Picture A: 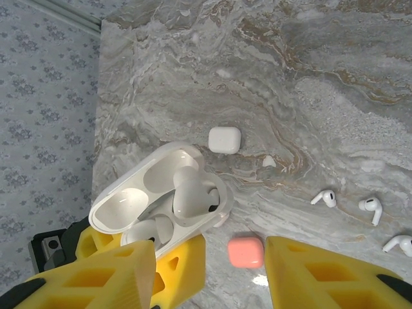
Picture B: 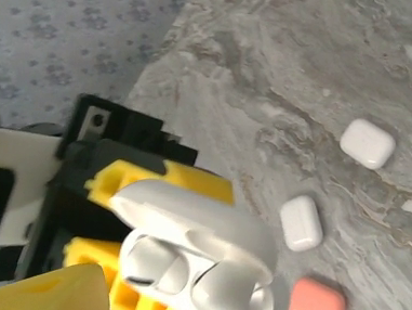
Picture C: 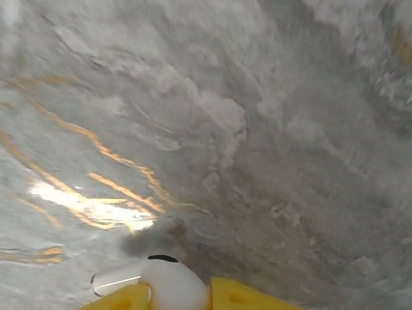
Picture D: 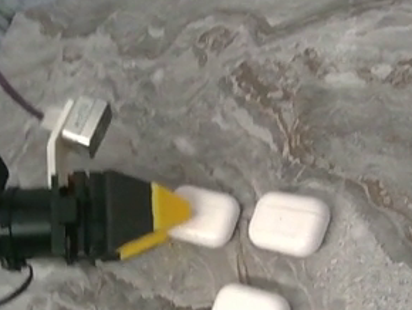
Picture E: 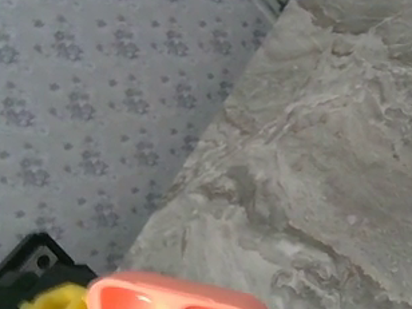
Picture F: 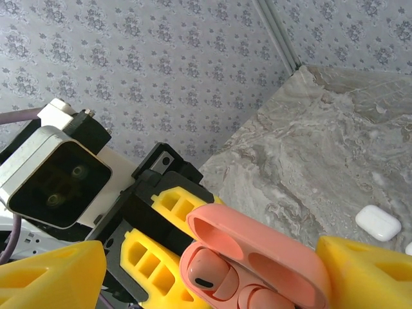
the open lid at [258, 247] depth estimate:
86 millimetres
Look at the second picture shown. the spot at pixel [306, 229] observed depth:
464 millimetres
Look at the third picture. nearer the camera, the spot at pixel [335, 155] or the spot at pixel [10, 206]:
the spot at pixel [335, 155]
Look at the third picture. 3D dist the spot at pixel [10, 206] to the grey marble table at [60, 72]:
45 millimetres
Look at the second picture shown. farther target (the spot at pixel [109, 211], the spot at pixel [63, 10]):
the spot at pixel [63, 10]
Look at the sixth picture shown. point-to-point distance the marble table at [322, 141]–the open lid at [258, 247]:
569 millimetres
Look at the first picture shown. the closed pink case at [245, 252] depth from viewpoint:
380 millimetres
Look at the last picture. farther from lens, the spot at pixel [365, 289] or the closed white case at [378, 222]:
the closed white case at [378, 222]
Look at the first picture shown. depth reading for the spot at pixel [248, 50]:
419 millimetres
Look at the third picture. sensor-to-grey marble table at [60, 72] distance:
95 millimetres
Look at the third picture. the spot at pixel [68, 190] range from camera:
104 millimetres
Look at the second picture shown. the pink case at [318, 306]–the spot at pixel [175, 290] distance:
337 millimetres
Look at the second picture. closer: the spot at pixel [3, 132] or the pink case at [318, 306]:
the spot at pixel [3, 132]
